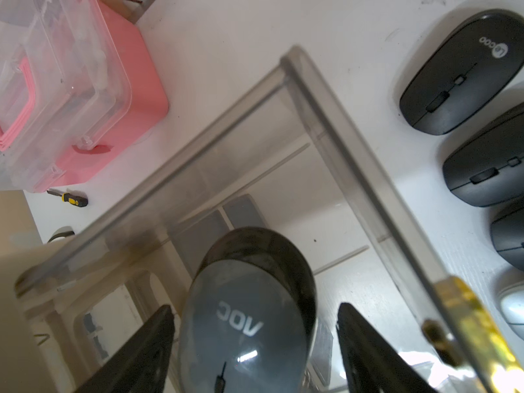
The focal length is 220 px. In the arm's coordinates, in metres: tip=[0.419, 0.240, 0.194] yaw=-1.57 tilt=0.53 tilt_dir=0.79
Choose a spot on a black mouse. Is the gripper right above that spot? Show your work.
Black mouse: at (481, 56)
Spot straight below the gripper: (252, 319)
Gap right in the picture ≈ 0.127 m
Gap up in the picture ≈ 0.142 m
Picture right, in the arm's axes = (cos(yaw), sin(yaw)) = (cos(-1.57), sin(-1.57)) = (0.001, -1.000)
Picture up, in the arm's axes = (-sin(yaw), cos(yaw)) = (1.000, 0.001)
Move = gap right × picture right + gap up × picture up = 0.127 × (0.001, -1.000) + 0.142 × (1.000, 0.001) = (0.142, -0.127) m
Goal = tip + move = (0.419, 0.240) + (0.142, -0.127) = (0.561, 0.113) m
Length of the move = √(0.142² + (-0.127)²) = 0.191 m
Lined up (within 0.02 m)? 0.191 ≥ 0.02, so no
